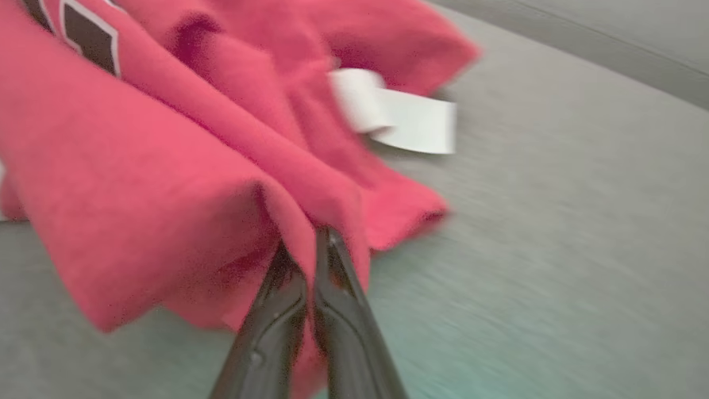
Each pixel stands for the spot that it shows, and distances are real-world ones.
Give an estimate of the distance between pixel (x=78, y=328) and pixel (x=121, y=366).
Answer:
Around 20 mm.
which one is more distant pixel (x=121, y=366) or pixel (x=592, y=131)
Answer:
Pixel (x=592, y=131).
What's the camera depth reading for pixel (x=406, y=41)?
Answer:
Around 175 mm.
